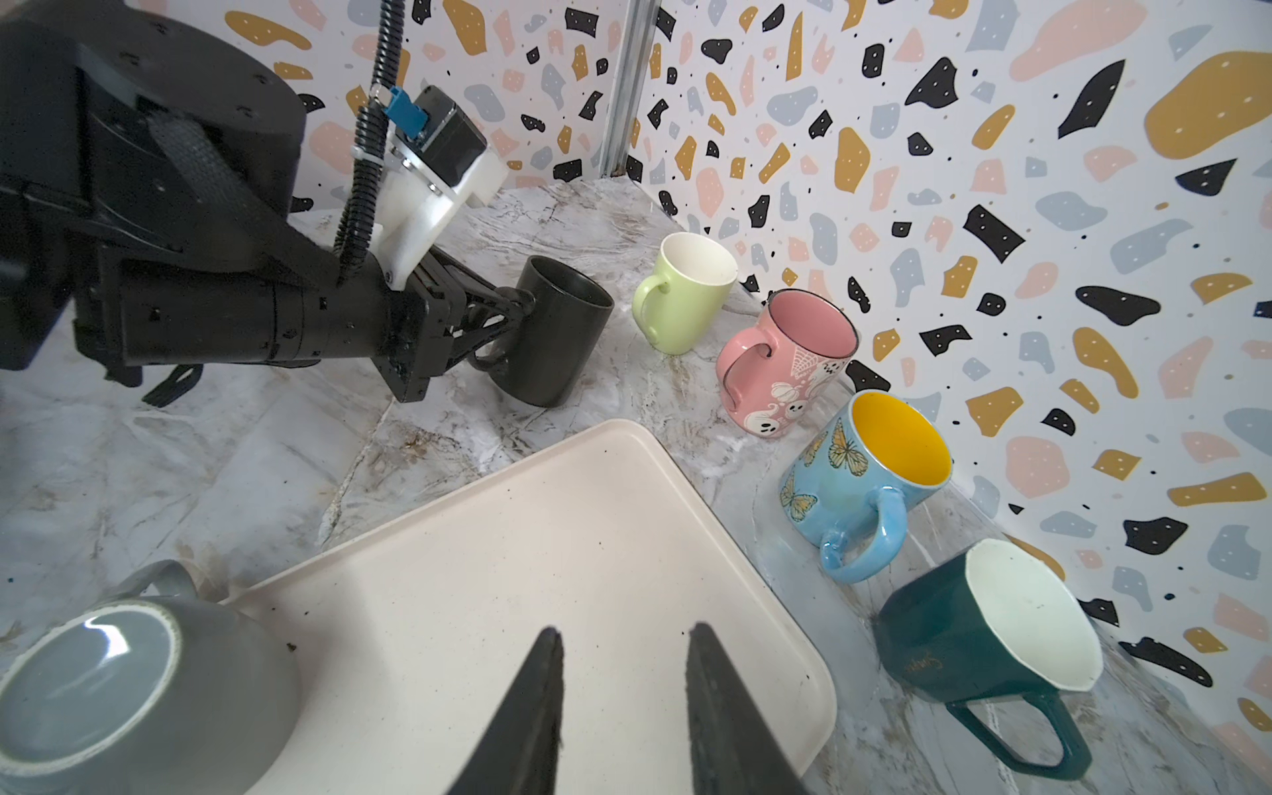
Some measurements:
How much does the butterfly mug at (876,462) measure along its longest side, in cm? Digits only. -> 13.1
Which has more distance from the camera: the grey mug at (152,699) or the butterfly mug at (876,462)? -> butterfly mug
